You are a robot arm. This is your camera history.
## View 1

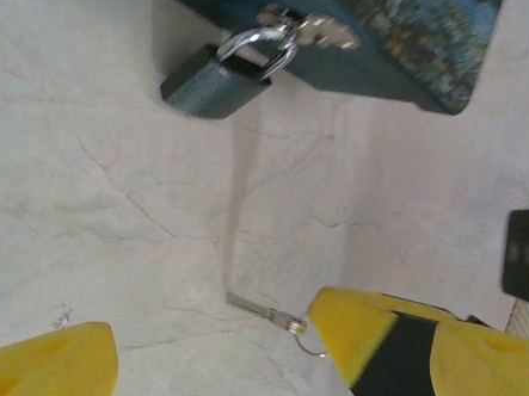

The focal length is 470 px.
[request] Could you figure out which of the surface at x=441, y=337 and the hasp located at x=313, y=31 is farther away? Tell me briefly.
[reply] The hasp located at x=313, y=31 is further.
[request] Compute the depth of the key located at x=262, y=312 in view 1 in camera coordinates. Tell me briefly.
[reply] It's roughly 0.253 meters from the lens.
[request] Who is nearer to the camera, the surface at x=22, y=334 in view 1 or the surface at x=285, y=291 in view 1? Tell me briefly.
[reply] Pretty sure it's the surface at x=22, y=334 in view 1.
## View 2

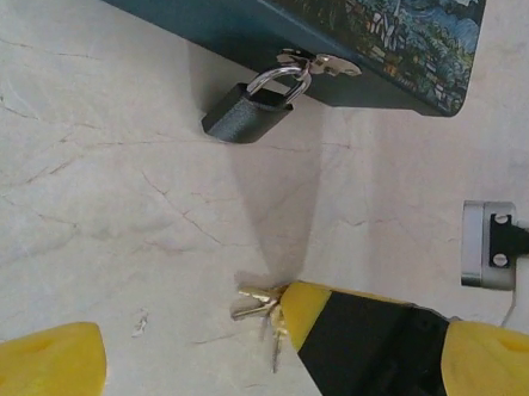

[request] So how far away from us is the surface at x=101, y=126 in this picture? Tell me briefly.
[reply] Looks like 0.182 meters.
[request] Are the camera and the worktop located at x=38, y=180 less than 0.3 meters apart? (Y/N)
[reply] Y
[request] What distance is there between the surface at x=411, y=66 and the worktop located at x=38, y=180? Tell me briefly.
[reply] It's about 0.152 meters.
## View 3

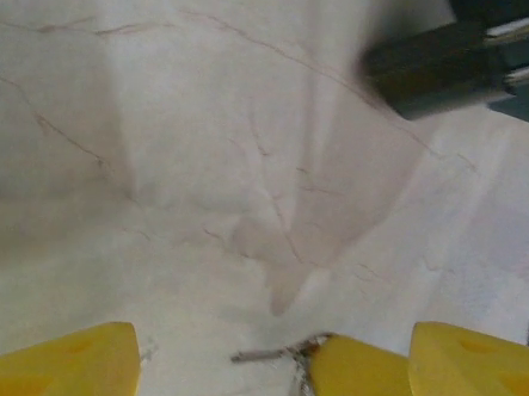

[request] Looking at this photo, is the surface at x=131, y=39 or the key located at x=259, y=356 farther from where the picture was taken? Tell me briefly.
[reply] Probably the key located at x=259, y=356.
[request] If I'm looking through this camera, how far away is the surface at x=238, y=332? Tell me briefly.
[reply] The surface at x=238, y=332 sits about 0.139 meters away.
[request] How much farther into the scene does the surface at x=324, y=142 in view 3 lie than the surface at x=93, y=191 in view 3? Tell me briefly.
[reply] Just about 0.038 meters.
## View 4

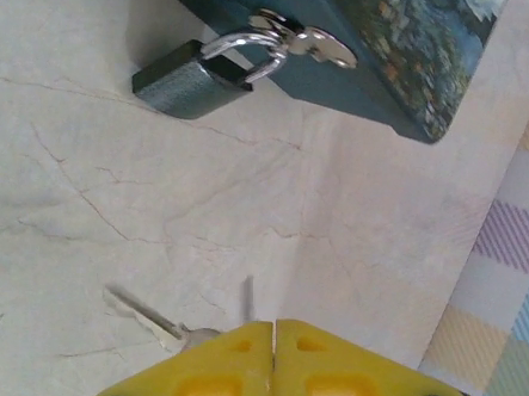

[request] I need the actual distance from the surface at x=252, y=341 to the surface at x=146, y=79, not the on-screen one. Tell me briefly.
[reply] 0.102 meters or so.
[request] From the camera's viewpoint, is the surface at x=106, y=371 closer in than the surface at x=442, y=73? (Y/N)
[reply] N
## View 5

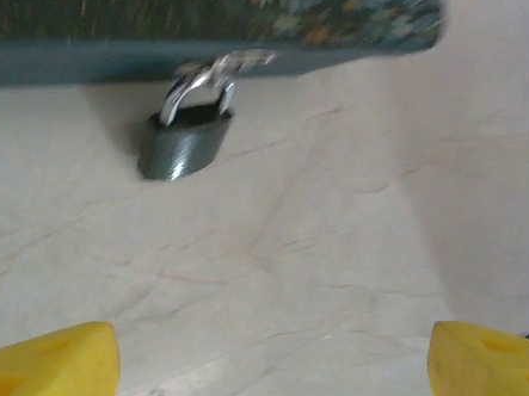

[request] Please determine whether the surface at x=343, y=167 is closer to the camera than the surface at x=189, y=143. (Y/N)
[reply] N
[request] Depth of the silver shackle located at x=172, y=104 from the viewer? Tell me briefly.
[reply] 0.150 meters.
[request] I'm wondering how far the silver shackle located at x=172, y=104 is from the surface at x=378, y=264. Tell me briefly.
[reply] approx 0.163 meters
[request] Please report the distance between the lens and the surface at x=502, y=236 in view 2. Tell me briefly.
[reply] Estimated at 0.209 meters.
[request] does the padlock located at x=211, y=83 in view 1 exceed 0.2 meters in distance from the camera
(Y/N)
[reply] N
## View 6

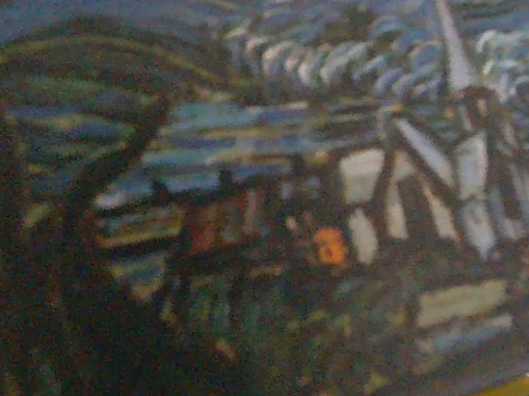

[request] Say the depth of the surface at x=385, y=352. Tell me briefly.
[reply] Estimated at 0.063 meters.
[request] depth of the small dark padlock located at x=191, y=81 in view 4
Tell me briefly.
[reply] About 0.149 meters.
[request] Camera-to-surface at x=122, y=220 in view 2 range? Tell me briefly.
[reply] Roughly 0.196 meters.
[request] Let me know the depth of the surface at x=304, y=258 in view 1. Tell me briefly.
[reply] Looks like 0.267 meters.
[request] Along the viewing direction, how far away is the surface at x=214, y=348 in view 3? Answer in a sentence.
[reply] The camera is 0.135 meters from the surface at x=214, y=348 in view 3.
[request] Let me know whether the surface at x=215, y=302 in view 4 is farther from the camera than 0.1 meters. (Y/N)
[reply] Y
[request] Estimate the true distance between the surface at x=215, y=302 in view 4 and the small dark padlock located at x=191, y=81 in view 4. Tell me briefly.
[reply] Around 0.130 meters, point to point.
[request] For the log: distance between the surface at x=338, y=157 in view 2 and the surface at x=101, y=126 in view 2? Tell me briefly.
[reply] Around 0.150 meters, point to point.
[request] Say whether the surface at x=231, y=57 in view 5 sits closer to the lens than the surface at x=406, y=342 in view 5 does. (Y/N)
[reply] Y
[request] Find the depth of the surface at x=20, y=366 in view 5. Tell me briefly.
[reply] Somewhere near 0.073 meters.
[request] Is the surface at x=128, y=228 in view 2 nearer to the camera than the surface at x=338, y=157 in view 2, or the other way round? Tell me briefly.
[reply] That would be the surface at x=128, y=228 in view 2.
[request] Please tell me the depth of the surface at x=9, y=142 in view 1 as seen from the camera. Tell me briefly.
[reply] That's 0.145 meters.
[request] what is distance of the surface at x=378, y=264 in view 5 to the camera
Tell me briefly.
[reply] Roughly 0.265 meters.
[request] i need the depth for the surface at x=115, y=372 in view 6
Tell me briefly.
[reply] I'd estimate 0.057 meters.
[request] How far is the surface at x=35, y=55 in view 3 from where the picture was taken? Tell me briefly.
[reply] It's 0.068 meters away.
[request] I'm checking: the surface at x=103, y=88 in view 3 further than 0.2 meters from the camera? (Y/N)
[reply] N
